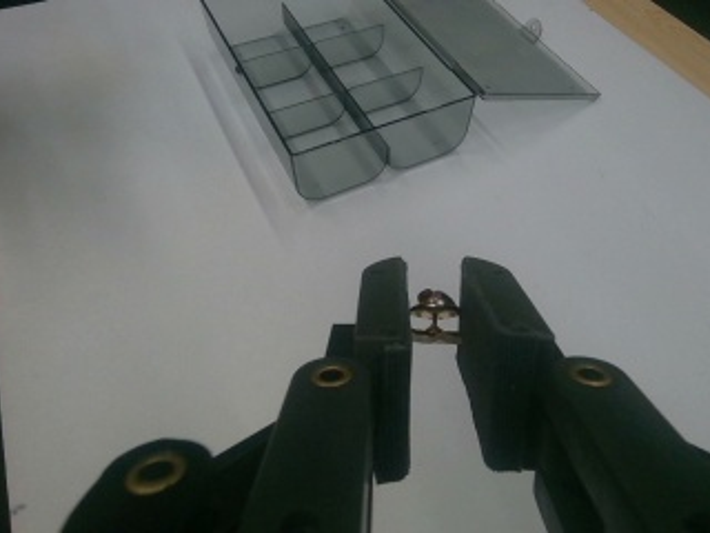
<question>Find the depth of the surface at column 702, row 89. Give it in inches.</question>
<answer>roughly 15.4 inches</answer>
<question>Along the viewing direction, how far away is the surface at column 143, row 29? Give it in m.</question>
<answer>roughly 0.408 meters</answer>
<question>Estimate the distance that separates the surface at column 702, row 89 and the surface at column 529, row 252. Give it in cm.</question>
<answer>roughly 25.8 centimeters</answer>
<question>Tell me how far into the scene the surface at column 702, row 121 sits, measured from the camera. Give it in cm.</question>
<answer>roughly 34.9 centimeters</answer>
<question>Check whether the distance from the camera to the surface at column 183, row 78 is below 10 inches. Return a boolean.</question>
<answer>false</answer>
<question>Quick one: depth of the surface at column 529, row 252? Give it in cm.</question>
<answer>roughly 28.6 centimeters</answer>
